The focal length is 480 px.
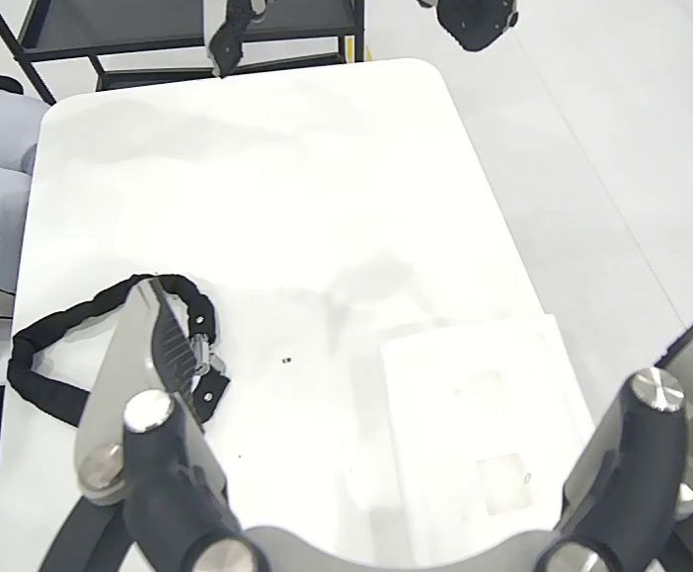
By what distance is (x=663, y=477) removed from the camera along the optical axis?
0.221 ft

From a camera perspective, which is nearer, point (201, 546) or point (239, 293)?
point (201, 546)

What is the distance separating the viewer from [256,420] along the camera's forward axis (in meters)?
0.520

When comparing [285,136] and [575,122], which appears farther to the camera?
[575,122]

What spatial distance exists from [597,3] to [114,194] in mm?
2136

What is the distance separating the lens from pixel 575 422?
46.5 centimetres

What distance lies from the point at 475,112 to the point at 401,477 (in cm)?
136.4

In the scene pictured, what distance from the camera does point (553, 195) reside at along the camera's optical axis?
1371mm

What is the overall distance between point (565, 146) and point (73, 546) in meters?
1.646

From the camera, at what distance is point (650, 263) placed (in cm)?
125.0

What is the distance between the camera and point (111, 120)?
708 millimetres

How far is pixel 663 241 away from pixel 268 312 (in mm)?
1271

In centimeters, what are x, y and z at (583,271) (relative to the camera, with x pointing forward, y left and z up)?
(125.3, -66.4, 3.8)

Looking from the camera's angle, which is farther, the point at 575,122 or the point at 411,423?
the point at 575,122

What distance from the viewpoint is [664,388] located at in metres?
0.075

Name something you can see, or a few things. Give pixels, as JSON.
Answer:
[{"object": "chain lock", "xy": [50, 332]}]

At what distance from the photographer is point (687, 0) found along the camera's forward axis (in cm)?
183.7

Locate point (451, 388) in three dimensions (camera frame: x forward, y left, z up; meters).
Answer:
(0.490, -0.107, -0.108)
